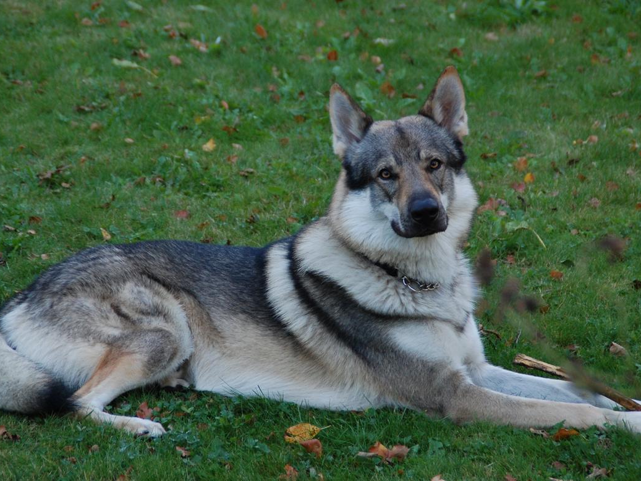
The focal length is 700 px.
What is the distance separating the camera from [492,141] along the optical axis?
29.1ft

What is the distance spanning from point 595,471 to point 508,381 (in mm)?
1203

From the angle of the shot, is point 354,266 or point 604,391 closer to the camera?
point 604,391

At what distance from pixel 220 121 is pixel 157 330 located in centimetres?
487

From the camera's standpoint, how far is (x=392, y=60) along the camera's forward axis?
1082cm

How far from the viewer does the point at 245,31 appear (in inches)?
438

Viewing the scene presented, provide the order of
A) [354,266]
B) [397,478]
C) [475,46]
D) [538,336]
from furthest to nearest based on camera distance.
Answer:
[475,46] → [354,266] → [397,478] → [538,336]

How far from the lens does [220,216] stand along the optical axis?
7.36m

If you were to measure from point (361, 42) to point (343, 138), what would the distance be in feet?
21.7

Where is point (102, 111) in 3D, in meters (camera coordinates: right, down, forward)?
(-2.96, -1.75, 9.38)

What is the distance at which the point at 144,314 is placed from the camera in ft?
15.9

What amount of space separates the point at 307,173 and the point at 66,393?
14.1 feet

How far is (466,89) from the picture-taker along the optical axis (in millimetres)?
10074

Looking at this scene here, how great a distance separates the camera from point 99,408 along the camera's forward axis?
14.7ft

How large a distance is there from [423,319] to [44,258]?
3879 millimetres

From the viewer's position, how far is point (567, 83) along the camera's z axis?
1026 centimetres

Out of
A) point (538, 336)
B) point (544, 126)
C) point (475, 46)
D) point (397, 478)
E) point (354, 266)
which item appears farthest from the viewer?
point (475, 46)

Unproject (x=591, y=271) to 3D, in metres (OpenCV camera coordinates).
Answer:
(2.34, 0.26, 6.07)

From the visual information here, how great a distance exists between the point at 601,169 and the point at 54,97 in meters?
7.20

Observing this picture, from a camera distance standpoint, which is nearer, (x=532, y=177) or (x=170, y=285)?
(x=170, y=285)

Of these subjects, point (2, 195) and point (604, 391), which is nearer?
point (604, 391)

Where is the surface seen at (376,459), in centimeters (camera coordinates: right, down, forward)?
(32, 126, 402)

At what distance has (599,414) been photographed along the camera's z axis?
4085 millimetres
